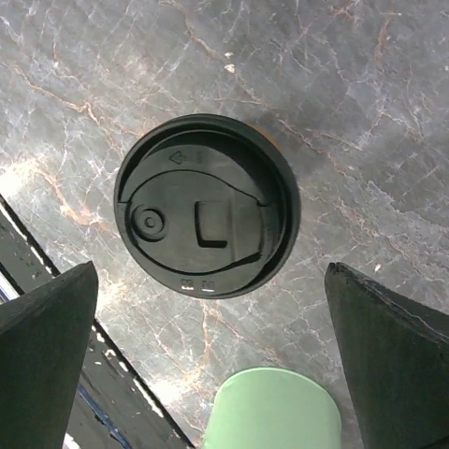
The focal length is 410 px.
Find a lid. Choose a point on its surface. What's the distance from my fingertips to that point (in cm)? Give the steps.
Where the fingertips would meet: at (210, 271), depth: about 15.0 cm
Lid: at (210, 276), depth: about 18.3 cm
Forward = object depth - fingertip depth = 18.3 - 15.0 = 3.3 cm
Right of the fingertips: about 0.0 cm
Down from the fingertips: about 0.6 cm
Distance = sqrt(forward^2 + right^2 + down^2) = sqrt(3.3^2 + 0.0^2 + 0.6^2) = 3.4 cm
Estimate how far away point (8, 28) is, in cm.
27.3
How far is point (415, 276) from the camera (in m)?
0.268
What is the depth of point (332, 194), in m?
0.261
